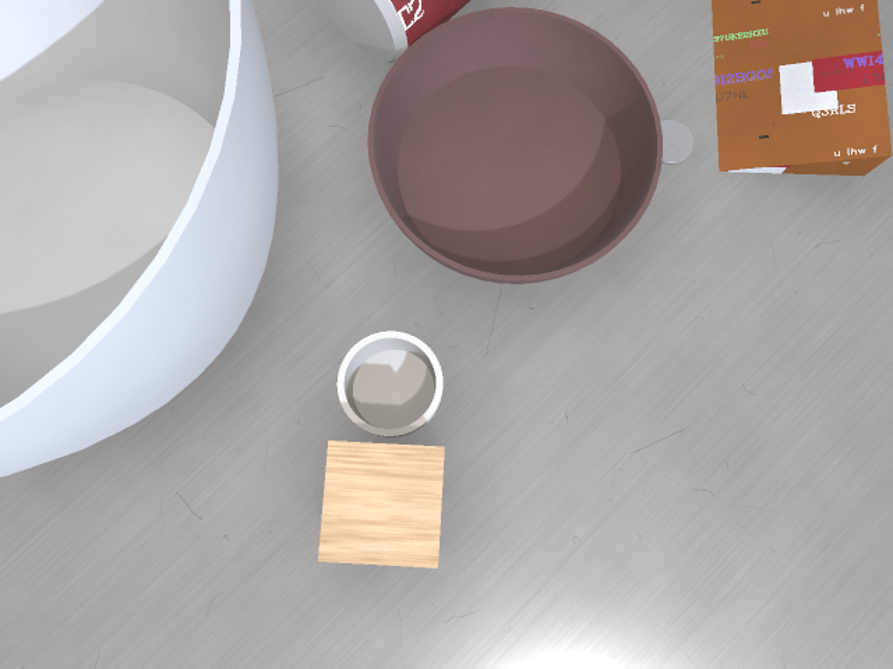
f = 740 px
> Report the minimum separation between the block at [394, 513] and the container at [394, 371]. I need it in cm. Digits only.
0.4
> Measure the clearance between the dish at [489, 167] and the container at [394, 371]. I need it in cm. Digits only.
3.5
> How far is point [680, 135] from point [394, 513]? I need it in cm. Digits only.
23.9
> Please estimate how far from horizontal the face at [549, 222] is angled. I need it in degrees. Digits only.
0
